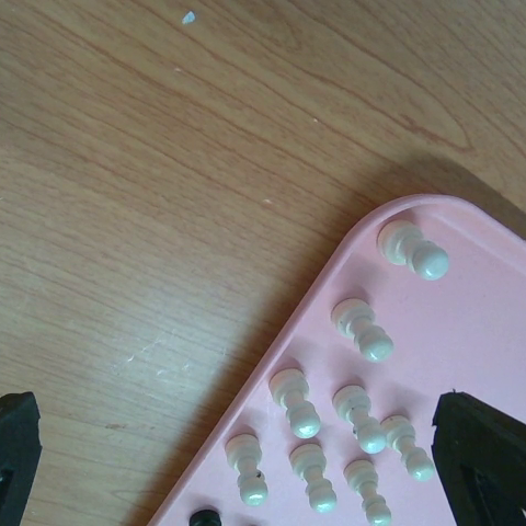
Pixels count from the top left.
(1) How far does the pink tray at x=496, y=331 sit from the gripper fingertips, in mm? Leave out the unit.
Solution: 149
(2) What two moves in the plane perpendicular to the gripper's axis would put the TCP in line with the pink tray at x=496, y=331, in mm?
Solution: 116 right, 35 down
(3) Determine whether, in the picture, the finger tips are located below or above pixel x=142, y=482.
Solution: above
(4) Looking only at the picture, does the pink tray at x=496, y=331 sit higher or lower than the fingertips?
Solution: higher
